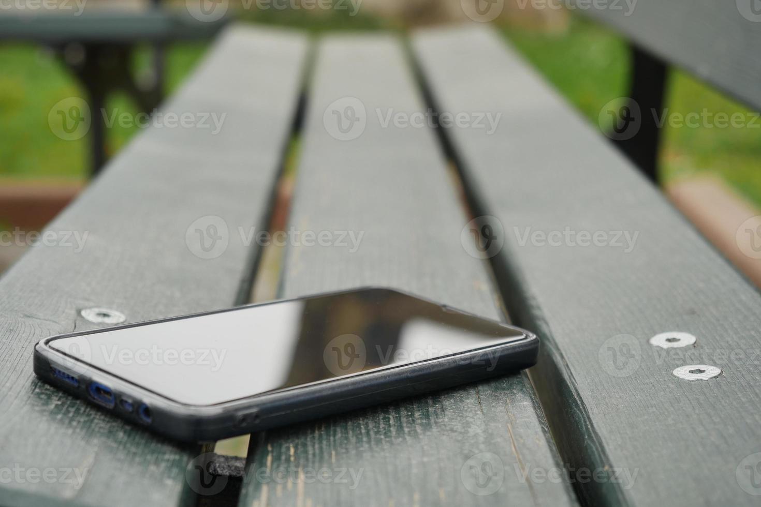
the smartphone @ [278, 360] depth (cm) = 38.8
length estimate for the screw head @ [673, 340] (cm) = 1.6
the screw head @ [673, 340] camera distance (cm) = 42.4
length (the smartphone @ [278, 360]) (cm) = 15.3
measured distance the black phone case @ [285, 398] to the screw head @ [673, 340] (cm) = 14.0
